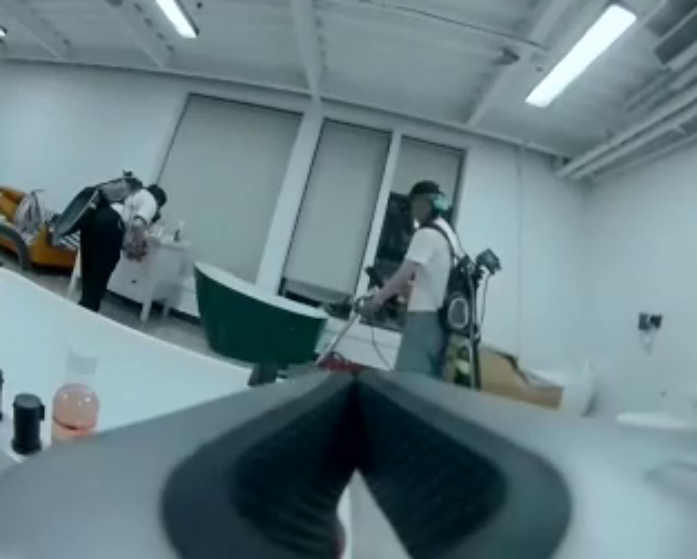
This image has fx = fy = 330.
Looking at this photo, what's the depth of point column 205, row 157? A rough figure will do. 11 ft
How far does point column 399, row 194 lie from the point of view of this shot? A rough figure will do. 11 ft
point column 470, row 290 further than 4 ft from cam yep
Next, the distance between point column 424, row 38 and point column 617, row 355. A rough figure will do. 10 ft
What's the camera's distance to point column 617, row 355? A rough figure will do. 8 ft
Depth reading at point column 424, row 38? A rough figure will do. 7 ft
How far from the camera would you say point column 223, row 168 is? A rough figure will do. 11 ft
